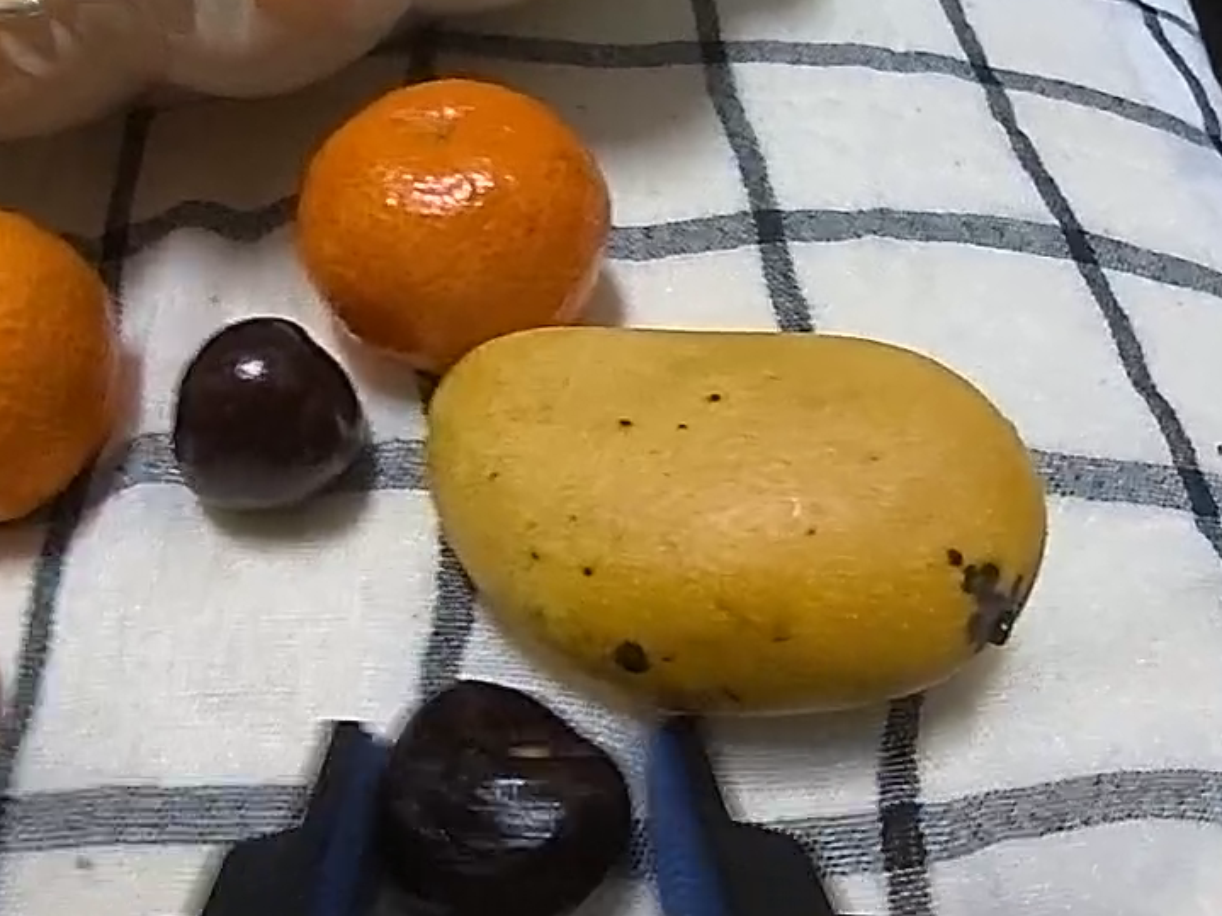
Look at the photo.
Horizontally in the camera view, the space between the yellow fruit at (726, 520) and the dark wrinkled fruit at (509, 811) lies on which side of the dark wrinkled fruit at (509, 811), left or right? right
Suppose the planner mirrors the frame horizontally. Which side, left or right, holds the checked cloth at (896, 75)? left
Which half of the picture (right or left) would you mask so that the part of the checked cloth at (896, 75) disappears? right
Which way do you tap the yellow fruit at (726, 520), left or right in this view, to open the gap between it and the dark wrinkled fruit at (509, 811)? right
